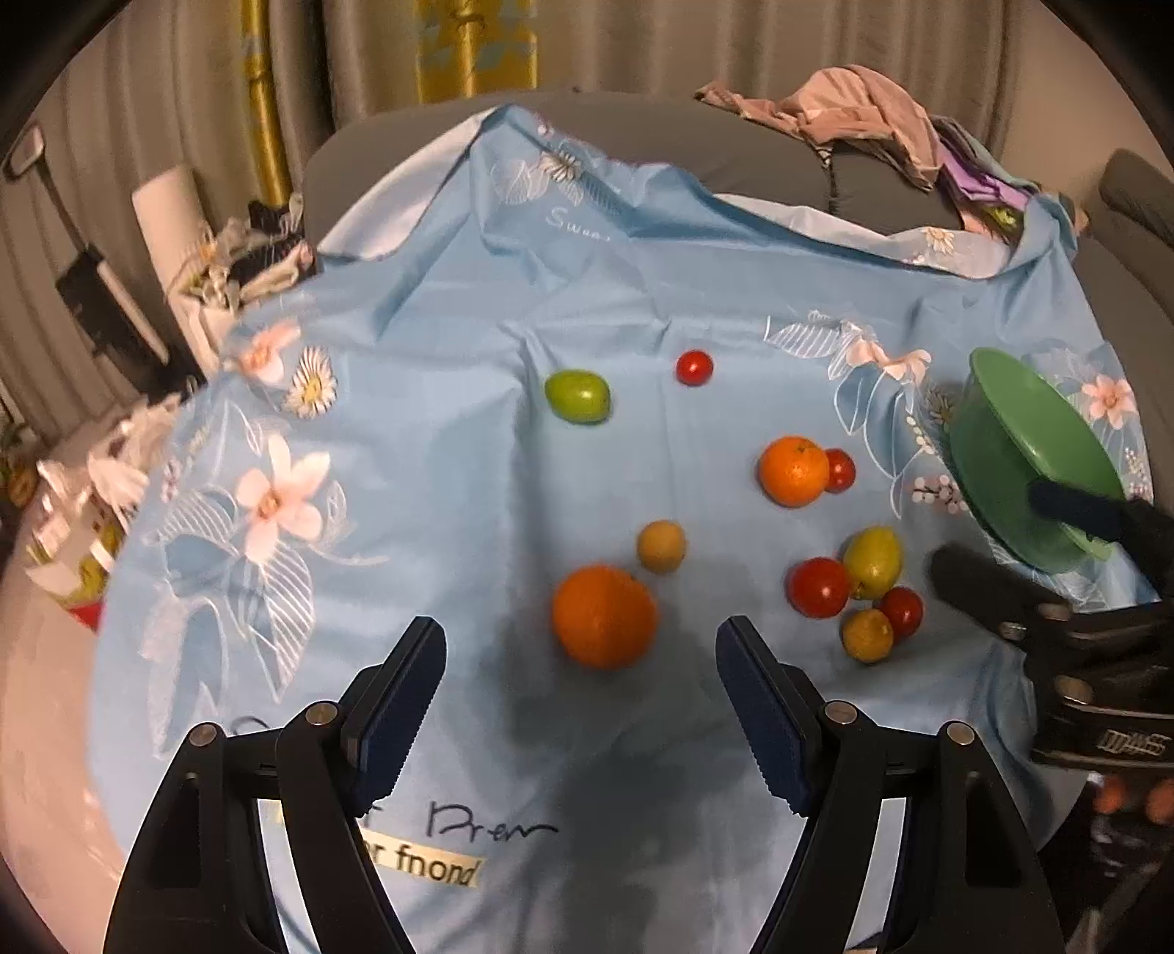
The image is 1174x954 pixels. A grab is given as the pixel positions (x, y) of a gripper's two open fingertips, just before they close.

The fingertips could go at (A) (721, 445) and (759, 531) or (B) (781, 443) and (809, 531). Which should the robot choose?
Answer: B

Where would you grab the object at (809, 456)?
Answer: [[759, 447], [812, 526]]

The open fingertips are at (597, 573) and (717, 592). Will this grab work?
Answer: No

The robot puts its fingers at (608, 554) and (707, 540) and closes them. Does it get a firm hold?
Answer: Yes

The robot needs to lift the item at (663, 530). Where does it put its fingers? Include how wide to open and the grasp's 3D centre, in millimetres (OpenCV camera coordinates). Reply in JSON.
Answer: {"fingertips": [[617, 539], [704, 564]], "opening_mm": 46, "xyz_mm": [38, 25, 223]}

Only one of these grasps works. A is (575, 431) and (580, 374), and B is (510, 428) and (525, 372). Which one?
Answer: A

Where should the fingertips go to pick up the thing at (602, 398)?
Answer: [[566, 435], [601, 371]]

